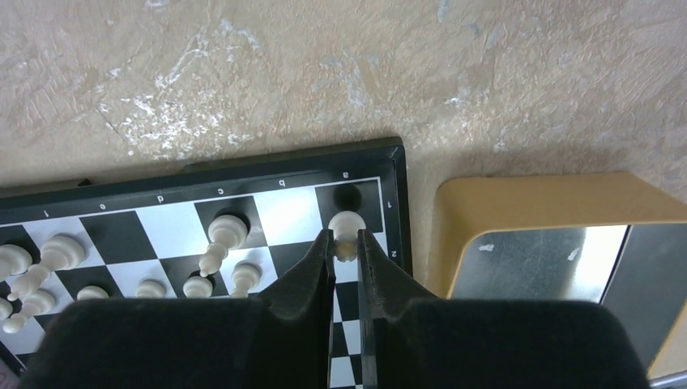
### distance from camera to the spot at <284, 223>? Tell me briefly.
I'd say 18.6 cm.

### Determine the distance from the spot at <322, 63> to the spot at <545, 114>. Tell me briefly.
Looks like 11.4 cm.

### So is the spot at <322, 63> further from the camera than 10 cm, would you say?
Yep

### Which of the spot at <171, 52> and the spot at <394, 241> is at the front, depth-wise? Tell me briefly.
The spot at <171, 52> sits closer.

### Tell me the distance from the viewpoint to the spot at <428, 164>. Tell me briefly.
Roughly 18.8 cm.

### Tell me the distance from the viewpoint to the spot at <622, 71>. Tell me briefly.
That's 16.7 cm.

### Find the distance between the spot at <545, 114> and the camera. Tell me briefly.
That's 17.6 cm.

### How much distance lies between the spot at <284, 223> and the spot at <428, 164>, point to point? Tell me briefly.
My estimate is 8.2 cm.

